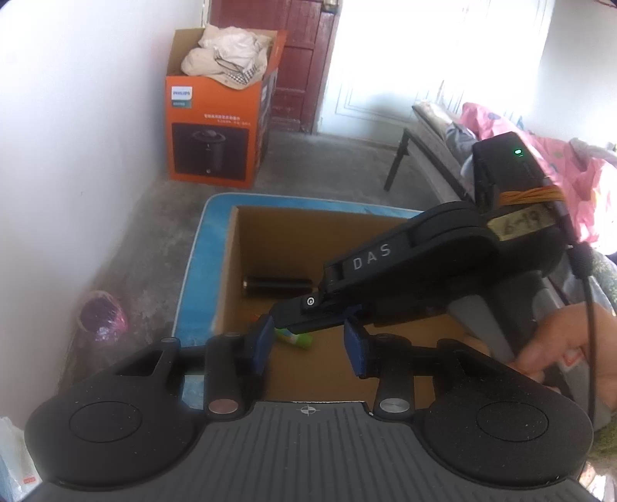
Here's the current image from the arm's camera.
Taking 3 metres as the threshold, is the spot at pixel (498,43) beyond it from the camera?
No.
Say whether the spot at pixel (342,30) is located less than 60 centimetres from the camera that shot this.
No.
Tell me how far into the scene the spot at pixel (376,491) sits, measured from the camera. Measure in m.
0.037 metres, roughly.
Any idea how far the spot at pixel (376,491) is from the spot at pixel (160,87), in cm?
Approximately 143.4 centimetres.
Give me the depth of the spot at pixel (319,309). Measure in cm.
About 17.2 centimetres.
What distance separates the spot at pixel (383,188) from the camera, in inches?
Looks like 59.9 inches.
